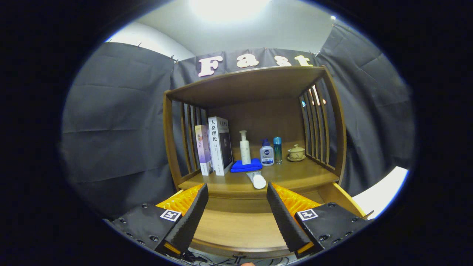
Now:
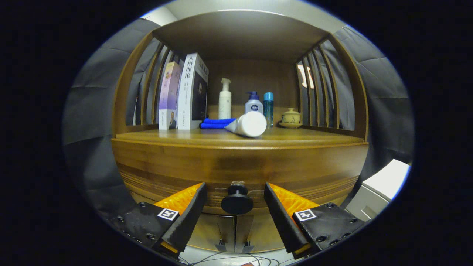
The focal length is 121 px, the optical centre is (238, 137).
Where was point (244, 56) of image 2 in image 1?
[251, 98]
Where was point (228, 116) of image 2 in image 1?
[248, 160]
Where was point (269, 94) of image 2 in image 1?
[277, 138]
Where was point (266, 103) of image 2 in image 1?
[276, 146]
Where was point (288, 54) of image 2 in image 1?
[292, 90]
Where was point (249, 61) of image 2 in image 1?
[258, 102]
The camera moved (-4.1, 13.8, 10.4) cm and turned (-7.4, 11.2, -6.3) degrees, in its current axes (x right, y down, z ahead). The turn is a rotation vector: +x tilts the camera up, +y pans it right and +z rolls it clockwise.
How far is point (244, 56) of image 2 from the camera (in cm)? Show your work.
Match in image 1: (251, 98)
Lens distortion: too large to triangulate
Estimated depth ≈ 43.2 cm
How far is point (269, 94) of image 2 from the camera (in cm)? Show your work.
Match in image 1: (277, 138)
Lens distortion: too large to triangulate
Estimated depth ≈ 42.7 cm
